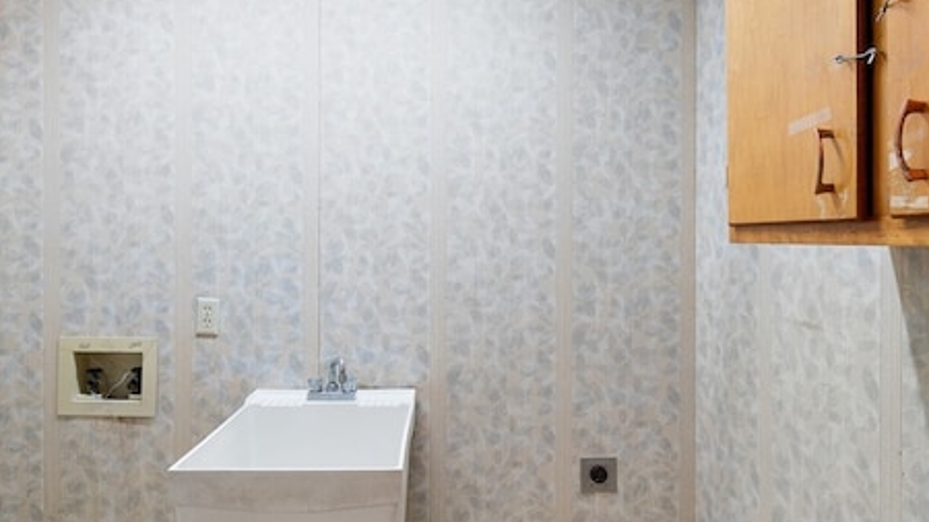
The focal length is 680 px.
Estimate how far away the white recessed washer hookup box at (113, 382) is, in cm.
218.9
